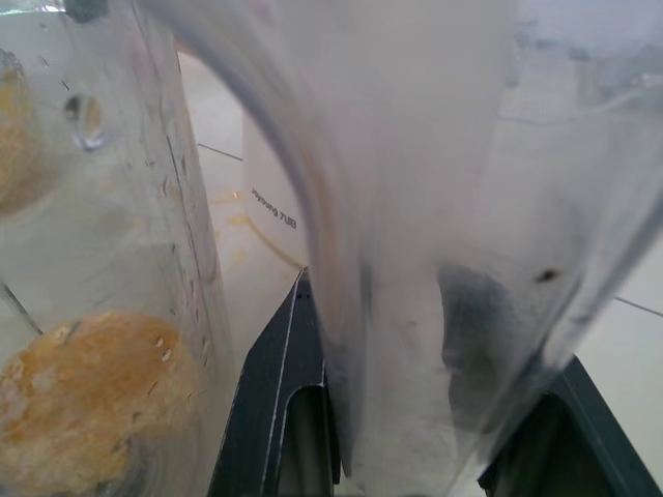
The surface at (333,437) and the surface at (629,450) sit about 5 cm from each other.
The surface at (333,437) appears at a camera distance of 7 cm.
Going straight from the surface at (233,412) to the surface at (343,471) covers 3 cm.
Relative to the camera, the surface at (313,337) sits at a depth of 7 cm.
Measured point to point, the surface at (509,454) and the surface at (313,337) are 4 cm apart.
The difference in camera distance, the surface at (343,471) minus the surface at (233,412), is 2 cm.
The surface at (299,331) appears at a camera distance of 7 cm.
